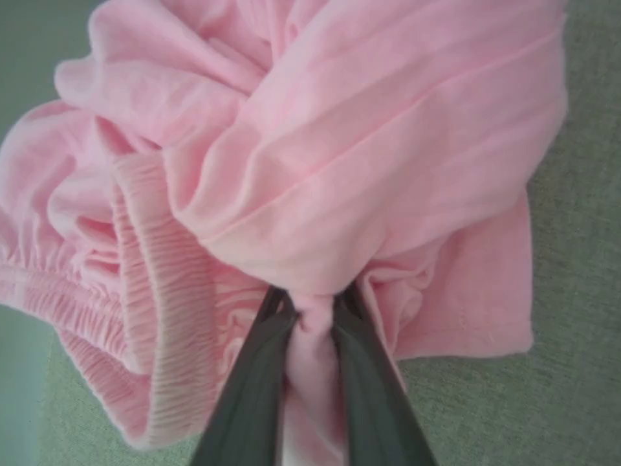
**Question:** What distance is the surface at (598, 147) from the camera at? Give it in millimetres. Leave out the unit.
**Answer:** 100

**Question:** Camera distance of the surface at (519, 429)? Give it in millimetres. Leave out the unit.
**Answer:** 106

**Question:** The surface at (562, 304) is how far from the camera? Give it in millimetres. Leave out the unit.
**Answer:** 102

**Question:** Give me the range from the camera to the surface at (576, 199). Give it in millimetres. Leave out the unit.
**Answer:** 102

